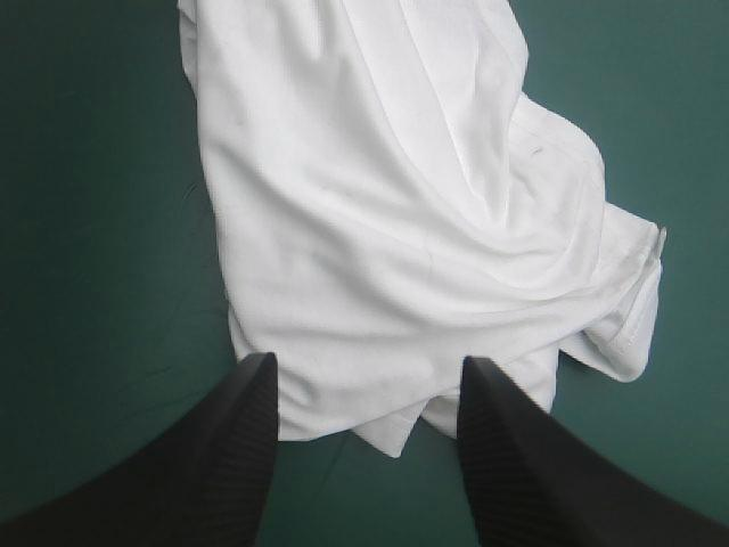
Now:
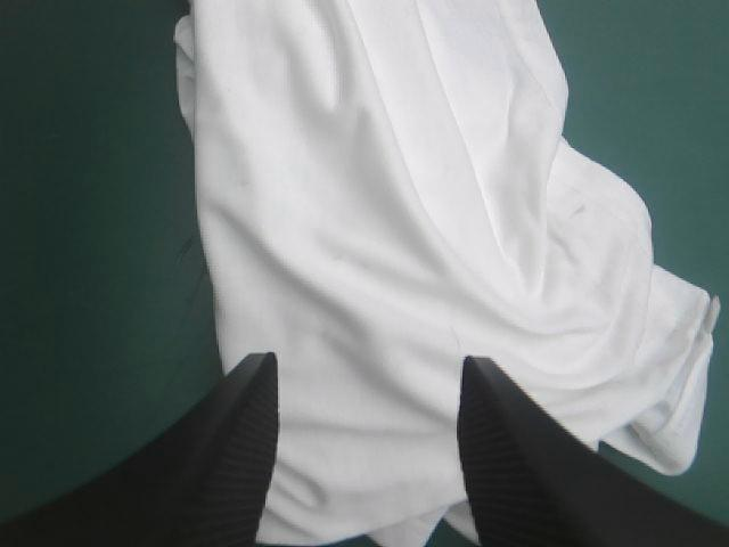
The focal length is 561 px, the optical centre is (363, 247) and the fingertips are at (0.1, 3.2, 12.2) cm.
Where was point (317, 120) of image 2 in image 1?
[304, 70]
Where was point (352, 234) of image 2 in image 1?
[337, 167]
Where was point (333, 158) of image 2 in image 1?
[318, 103]
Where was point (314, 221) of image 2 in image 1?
[304, 156]
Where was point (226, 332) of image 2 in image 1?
[227, 251]
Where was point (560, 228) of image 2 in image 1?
[521, 166]
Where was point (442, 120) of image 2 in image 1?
[415, 72]
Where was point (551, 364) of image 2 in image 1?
[514, 278]
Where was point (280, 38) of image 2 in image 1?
[271, 0]
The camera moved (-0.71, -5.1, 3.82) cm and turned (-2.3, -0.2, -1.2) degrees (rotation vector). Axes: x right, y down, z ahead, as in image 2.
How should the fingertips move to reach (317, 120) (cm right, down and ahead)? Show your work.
In image 1: (304, 70)
Lens distortion: small
Without the rotation = (304, 70) rotated by (2.3, 0.2, 1.2) degrees = (309, 44)
Parallax in y = 44 - 120 = -76 px
Pixels from centre = 44 - 247 = -203 px
Depth = (focal length * move down - pixels from centre * move ahead) / parallax = (561 * (-5.1) - (-203) * 3.82) / (-76) = (-2861.1 - (-775.46)) / (-76) = -2085.64 / (-76) = 27.4 cm
Right of the camera = (x - centre x) * depth / focal length = (317 - 363) * 27.4 / 561 = -2.2 cm
Down from the camera = (y - centre y) * depth / focal length = (120 - 247) * 27.4 / 561 = -6.2 cm
From the fingertips = (right, down, depth) - fingertips = (-2.2, -6.2, 27.4) - (0.1, 3.2, 12.2) = (-2.3, -9.4, 15.2) cm
If I closed now, would that point be between the fingertips? no
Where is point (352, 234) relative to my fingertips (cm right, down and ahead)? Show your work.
In image 1: (337, 167)
Lens distortion: small
Without the rotation = (337, 167) rotated by (2.3, 0.2, 1.2) degrees = (341, 143)
Parallax in y = 143 - 234 = -91 px
Pixels from centre = 143 - 247 = -104 px
Depth = (focal length * move down - pixels from centre * move ahead) / parallax = (561 * (-5.1) - (-104) * 3.82) / (-91) = (-2861.1 - (-397.28)) / (-91) = -2463.82 / (-91) = 27.1 cm
Right of the camera = (x - centre x) * depth / focal length = (352 - 363) * 27.1 / 561 = -0.5 cm
Down from the camera = (y - centre y) * depth / focal length = (234 - 247) * 27.1 / 561 = -0.6 cm
From the fingertips = (right, down, depth) - fingertips = (-0.5, -0.6, 27.1) - (0.1, 3.2, 12.2) = (-0.6, -3.8, 14.9) cm
If I closed now, would that point be between the fingertips? no
